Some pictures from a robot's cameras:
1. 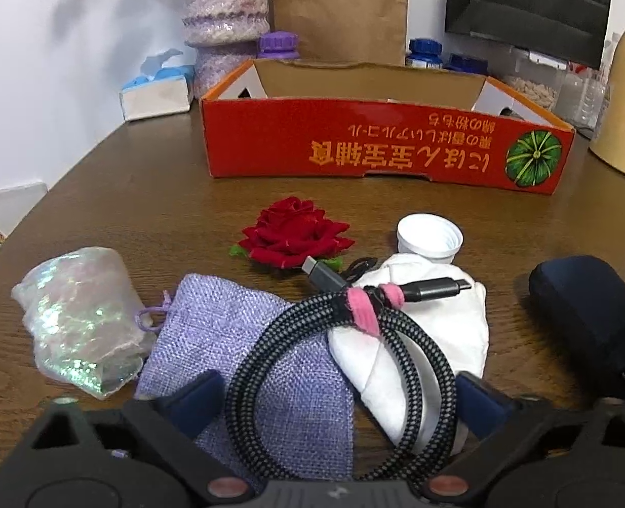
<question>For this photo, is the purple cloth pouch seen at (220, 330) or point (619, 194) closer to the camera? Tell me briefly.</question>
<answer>The nearer one is the purple cloth pouch seen at (220, 330).</answer>
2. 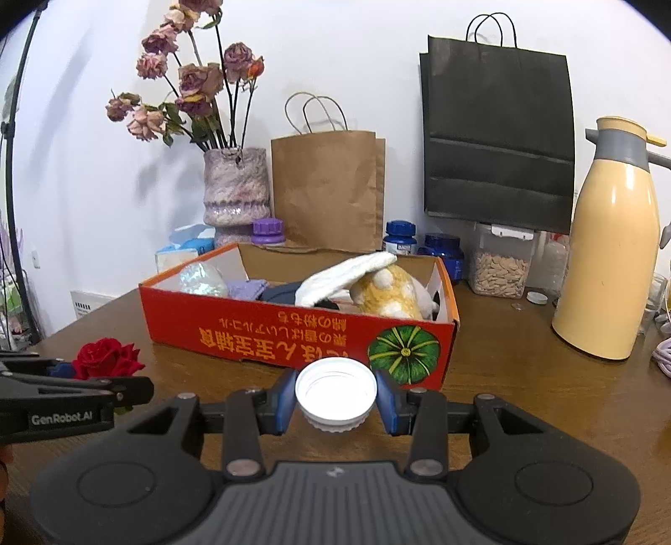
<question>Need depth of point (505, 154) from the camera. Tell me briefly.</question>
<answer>Its depth is about 39.4 centimeters.</answer>
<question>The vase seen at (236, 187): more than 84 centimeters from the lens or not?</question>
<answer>nope</answer>
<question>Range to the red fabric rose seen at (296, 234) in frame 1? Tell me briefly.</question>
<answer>It's about 19.9 centimeters away.</answer>
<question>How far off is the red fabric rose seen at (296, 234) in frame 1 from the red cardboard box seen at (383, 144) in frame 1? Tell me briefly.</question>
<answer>Looks like 13.7 centimeters.</answer>
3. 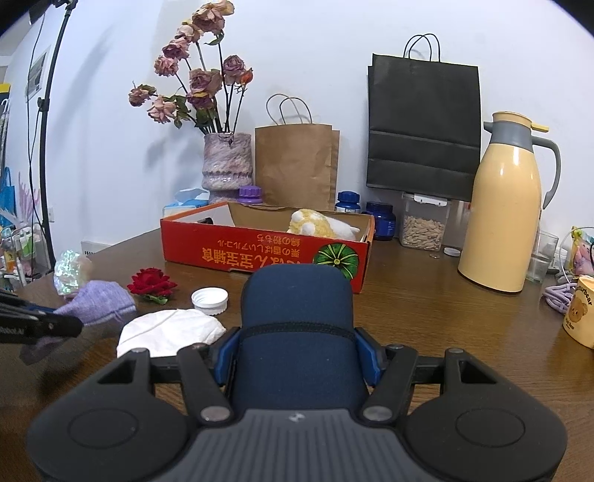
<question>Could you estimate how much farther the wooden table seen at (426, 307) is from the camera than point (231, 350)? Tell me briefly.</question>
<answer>21.5 centimeters behind.</answer>
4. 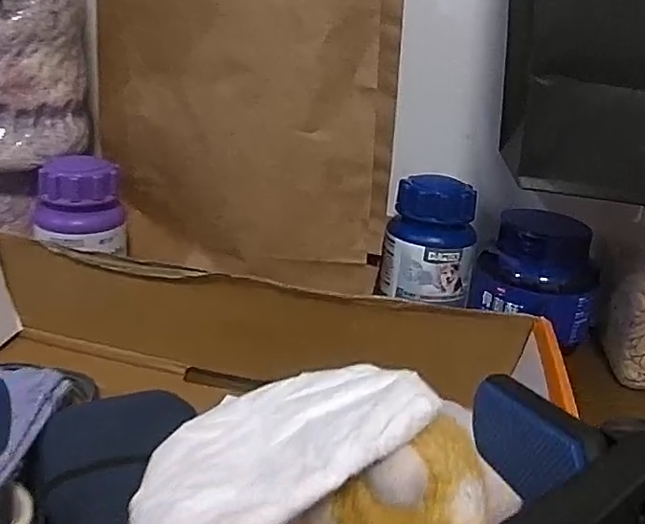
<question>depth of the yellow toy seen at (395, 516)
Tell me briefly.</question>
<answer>The depth is 21.1 centimeters.</answer>
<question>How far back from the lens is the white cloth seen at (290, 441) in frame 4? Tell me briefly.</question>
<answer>Somewhere near 21.9 centimeters.</answer>
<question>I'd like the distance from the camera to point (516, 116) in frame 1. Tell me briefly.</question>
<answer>Roughly 36.9 centimeters.</answer>
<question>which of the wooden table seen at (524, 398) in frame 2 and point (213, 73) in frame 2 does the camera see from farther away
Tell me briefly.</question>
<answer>I think point (213, 73) in frame 2.</answer>
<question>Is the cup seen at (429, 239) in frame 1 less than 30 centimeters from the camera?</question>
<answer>yep</answer>
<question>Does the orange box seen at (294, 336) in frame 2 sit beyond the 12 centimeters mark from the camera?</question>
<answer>yep</answer>
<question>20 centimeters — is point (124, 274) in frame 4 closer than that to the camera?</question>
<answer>nope</answer>
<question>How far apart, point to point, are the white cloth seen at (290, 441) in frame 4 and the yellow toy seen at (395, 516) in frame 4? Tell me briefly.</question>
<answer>4.1 centimeters</answer>
